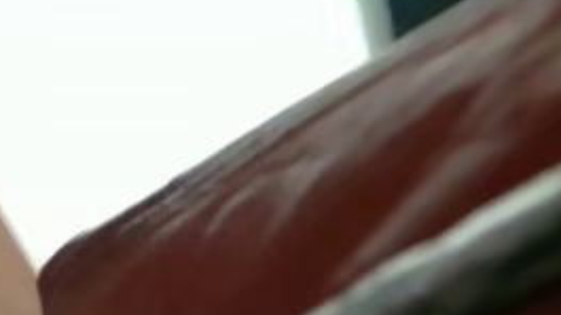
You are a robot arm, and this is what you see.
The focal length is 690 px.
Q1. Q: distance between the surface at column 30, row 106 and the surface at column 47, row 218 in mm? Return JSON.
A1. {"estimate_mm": 127}

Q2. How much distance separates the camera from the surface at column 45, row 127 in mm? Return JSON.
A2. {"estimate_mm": 608}

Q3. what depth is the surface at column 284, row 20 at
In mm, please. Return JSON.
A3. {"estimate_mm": 532}

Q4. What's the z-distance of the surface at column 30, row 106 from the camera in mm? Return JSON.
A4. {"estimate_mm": 598}

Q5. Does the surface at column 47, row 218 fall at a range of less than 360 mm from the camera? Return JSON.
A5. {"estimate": false}

